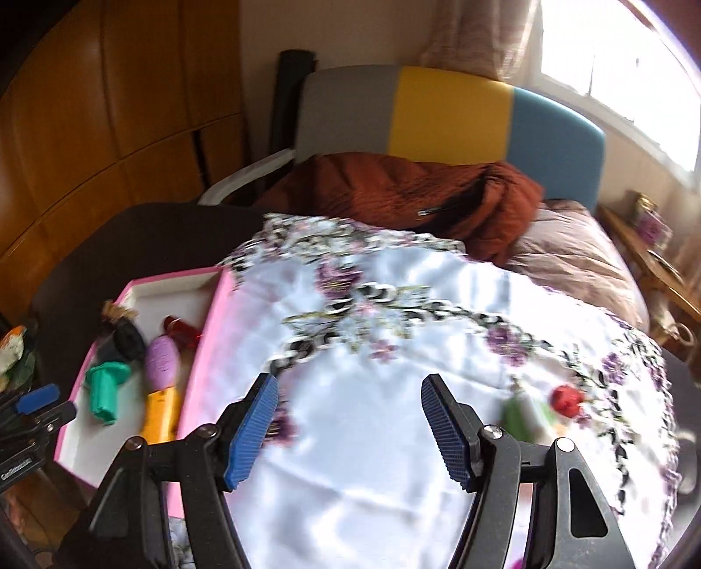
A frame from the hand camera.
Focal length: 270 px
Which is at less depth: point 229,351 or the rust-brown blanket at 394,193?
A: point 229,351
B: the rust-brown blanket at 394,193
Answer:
A
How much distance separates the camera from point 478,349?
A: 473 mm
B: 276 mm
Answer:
B
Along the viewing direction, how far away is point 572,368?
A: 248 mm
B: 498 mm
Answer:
A
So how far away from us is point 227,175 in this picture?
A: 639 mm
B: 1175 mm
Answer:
B
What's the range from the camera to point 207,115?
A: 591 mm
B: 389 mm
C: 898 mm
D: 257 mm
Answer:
C
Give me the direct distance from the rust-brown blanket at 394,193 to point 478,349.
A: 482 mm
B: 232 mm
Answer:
A
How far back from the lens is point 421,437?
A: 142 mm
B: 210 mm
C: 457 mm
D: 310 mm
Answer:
B
